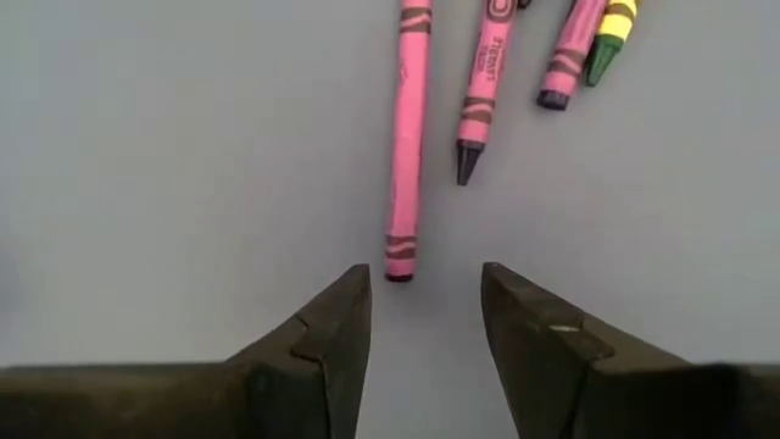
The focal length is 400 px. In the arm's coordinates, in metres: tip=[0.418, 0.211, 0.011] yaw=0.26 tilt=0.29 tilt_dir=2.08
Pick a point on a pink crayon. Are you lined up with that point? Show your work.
Pink crayon: pixel (478, 114)
Spot straight below the gripper: (427, 277)
Offset right in the image: about 0.013 m
Offset up in the image: about 0.046 m
Image right, in the arm's axes = (cos(yaw), sin(yaw)) = (cos(0.26), sin(0.26)) = (0.966, 0.257)
Image up, in the arm's axes = (-sin(yaw), cos(yaw)) = (-0.257, 0.966)
Move = offset right * image right + offset up * image up = 0.013 * (0.966, 0.257) + 0.046 * (-0.257, 0.966) = (0.001, 0.048) m
Goal = tip + move = (0.418, 0.211) + (0.001, 0.048) = (0.419, 0.259) m
Distance to move = sqrt(0.001^2 + 0.048^2) = 0.048 m
Lined up (within 0.02 m)? 0.048 >= 0.02, so no
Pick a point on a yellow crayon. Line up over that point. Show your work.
Yellow crayon: pixel (605, 50)
Spot straight below the gripper: (427, 277)
Offset right in the image: about 0.047 m
Offset up in the image: about 0.063 m
Image right, in the arm's axes = (cos(yaw), sin(yaw)) = (cos(0.26), sin(0.26)) = (0.966, 0.257)
Image up, in the arm's axes = (-sin(yaw), cos(yaw)) = (-0.257, 0.966)
Move = offset right * image right + offset up * image up = 0.047 * (0.966, 0.257) + 0.063 * (-0.257, 0.966) = (0.029, 0.073) m
Goal = tip + move = (0.418, 0.211) + (0.029, 0.073) = (0.447, 0.284) m
Distance to move = sqrt(0.029^2 + 0.073^2) = 0.079 m
Lined up before the move (within 0.02 m)? 0.079 >= 0.02, so no
